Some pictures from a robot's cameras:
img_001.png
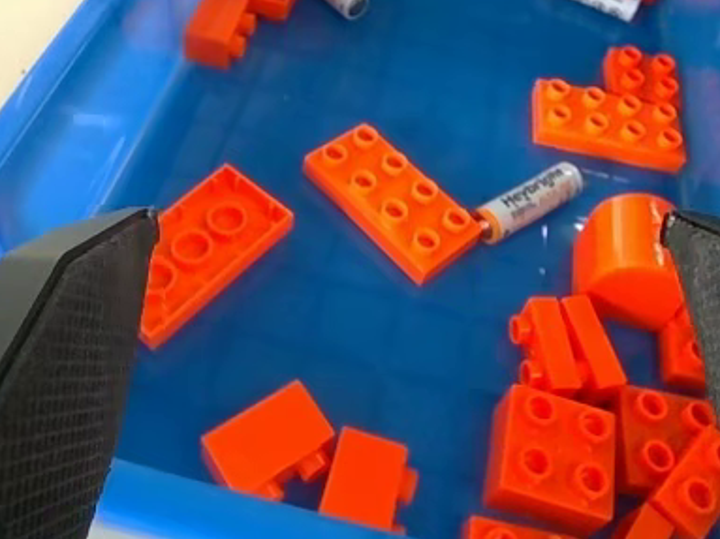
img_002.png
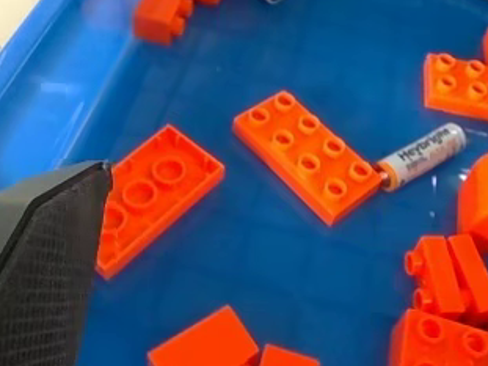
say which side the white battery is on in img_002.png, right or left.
Right.
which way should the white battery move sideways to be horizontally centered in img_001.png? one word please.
Left.
